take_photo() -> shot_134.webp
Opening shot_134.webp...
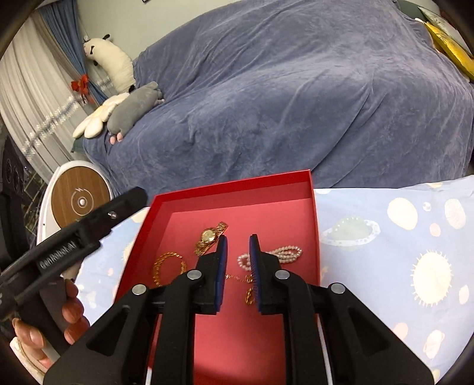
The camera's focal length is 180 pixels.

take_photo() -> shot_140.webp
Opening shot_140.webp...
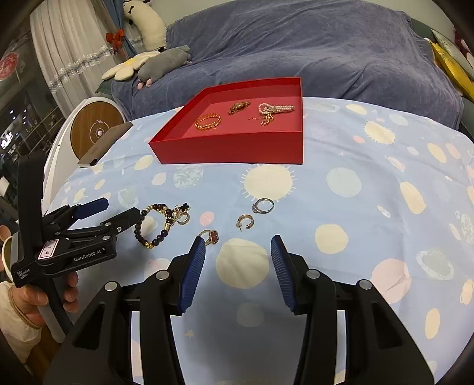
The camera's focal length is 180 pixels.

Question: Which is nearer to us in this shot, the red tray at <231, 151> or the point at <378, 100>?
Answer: Looks like the red tray at <231, 151>.

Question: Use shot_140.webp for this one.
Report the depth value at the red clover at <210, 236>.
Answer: The depth is 7.5 in.

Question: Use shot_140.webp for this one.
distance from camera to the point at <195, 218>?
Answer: Approximately 8.4 in.

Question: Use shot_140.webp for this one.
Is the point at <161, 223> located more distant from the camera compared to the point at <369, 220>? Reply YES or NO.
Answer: YES

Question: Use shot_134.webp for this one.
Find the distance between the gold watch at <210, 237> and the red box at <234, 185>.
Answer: Straight line: 3.0 in.

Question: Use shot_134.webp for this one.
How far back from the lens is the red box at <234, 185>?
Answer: Roughly 9.1 in.

